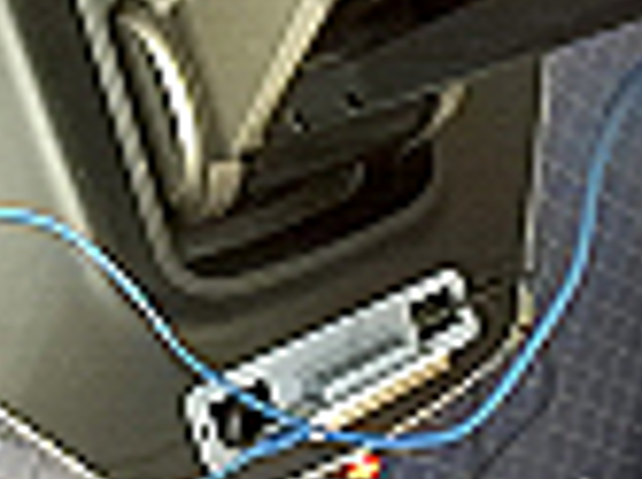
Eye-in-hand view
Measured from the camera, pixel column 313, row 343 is 43.5 cm away.
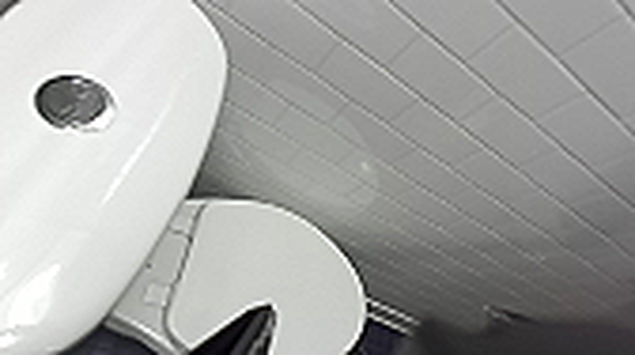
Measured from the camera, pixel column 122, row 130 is 30.1 cm away.
